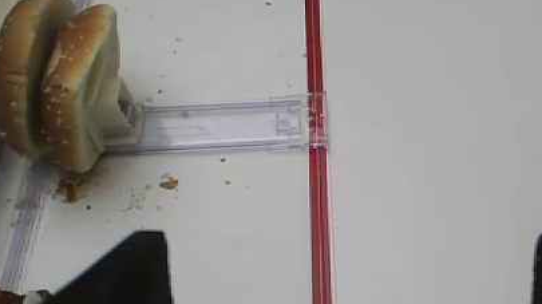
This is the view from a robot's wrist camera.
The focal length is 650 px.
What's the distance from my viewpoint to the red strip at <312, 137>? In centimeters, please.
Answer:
about 40.1 cm
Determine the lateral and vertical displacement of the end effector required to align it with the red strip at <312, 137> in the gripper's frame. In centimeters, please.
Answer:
2.3 cm left, 9.4 cm down
